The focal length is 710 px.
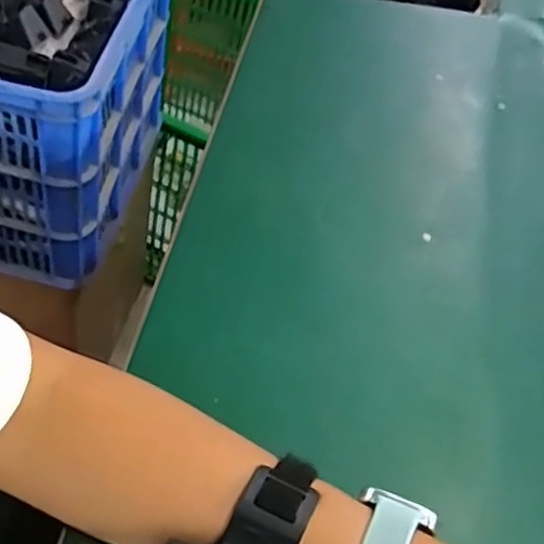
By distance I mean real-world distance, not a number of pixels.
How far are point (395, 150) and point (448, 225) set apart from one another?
0.102 meters

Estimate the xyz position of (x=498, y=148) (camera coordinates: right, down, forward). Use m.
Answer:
(0.190, -0.102, 0.690)

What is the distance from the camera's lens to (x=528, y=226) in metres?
0.619

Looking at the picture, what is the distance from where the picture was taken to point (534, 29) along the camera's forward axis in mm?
819

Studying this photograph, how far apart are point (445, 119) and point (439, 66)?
8.9 cm

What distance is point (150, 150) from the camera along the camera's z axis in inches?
48.12

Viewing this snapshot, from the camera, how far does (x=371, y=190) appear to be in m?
0.655

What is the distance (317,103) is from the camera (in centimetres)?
72.0

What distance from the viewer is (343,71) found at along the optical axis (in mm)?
751

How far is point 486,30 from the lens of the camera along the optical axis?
82.5 centimetres

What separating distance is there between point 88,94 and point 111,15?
8.40 inches

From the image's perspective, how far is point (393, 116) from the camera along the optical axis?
0.707 meters

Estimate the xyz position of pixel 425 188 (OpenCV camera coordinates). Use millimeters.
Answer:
(123, -66, 650)

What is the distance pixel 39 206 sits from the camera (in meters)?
0.829

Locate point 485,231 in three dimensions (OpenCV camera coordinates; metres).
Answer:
(0.163, -0.027, 0.614)
